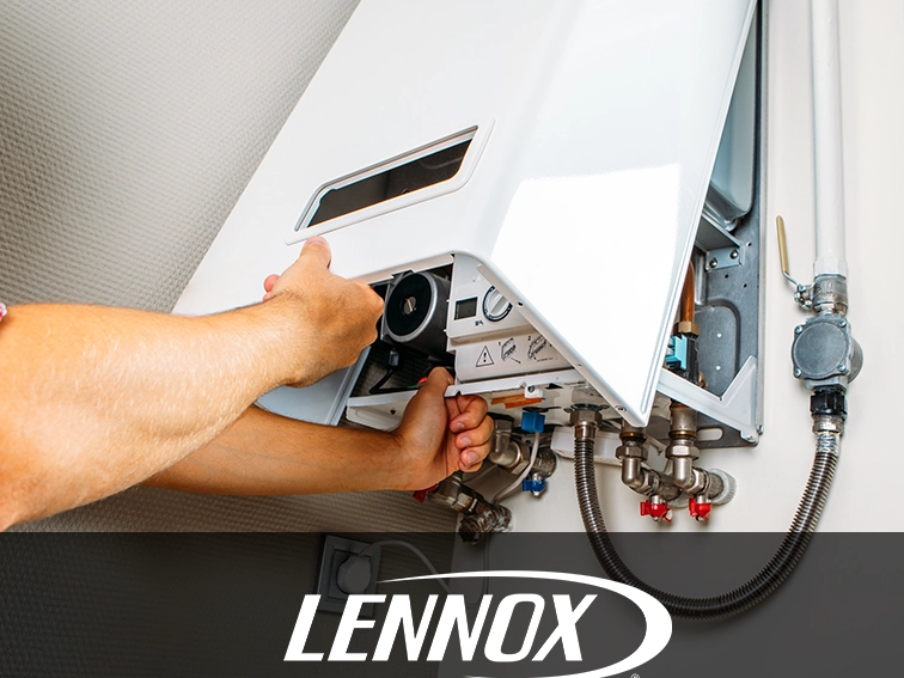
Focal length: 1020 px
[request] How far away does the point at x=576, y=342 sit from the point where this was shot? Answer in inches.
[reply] Approximately 29.5 inches.
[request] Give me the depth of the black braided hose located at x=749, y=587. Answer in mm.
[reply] Approximately 907 millimetres.
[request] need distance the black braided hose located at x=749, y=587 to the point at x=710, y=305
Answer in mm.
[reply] Approximately 285 millimetres.
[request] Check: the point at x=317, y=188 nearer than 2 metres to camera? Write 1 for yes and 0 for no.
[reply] 1
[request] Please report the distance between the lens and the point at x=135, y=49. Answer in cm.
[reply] Approximately 102.4 centimetres.
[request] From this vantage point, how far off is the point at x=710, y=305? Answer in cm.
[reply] Approximately 102.9 centimetres.
